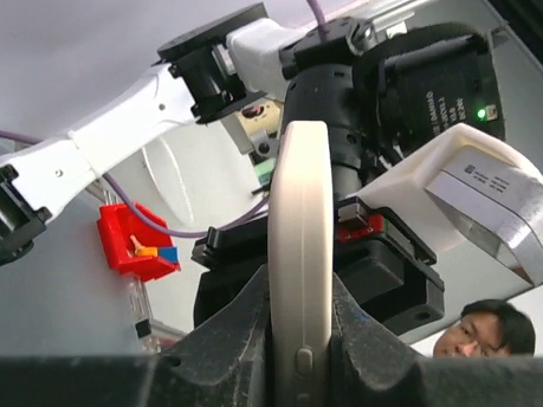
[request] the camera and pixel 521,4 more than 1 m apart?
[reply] yes
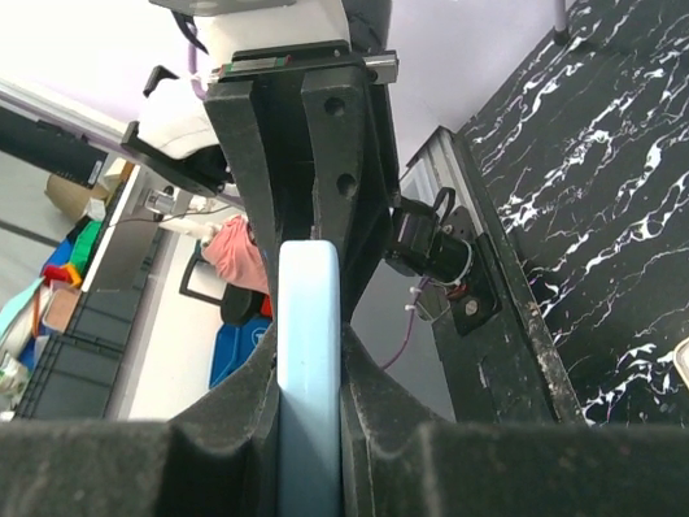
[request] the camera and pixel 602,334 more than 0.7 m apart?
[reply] no
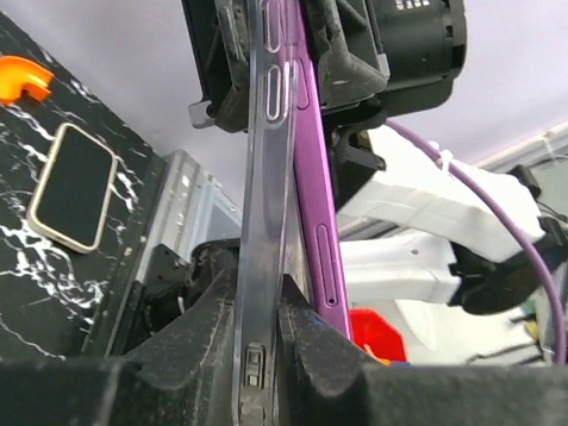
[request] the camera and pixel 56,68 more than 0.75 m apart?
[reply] no
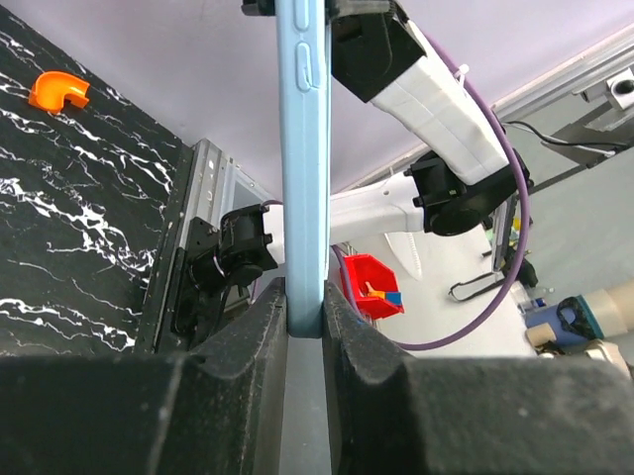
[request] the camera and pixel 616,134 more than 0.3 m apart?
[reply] yes
